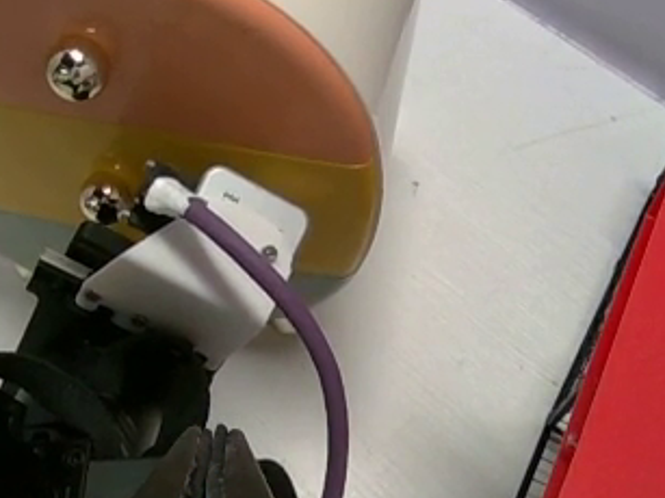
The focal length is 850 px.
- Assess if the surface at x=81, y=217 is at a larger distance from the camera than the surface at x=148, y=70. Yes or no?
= Yes
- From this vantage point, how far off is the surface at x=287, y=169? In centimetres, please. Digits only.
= 33.3
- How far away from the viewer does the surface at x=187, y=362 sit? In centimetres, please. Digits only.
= 32.0
